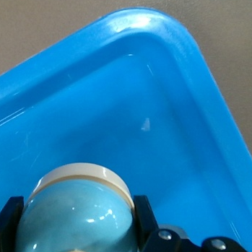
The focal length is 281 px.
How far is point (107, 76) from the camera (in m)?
0.18
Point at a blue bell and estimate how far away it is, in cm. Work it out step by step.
Pixel: (77, 221)
Edge pixels: (20, 220), (134, 220)
Size in the image = 134 - 20 = 114 px
Actual size ~ 5.4 cm
Distance = focal length * actual size / size in the image = 281 * 5.4 / 114 = 13.3 cm
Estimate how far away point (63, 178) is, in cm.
14.1
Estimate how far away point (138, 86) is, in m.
0.18
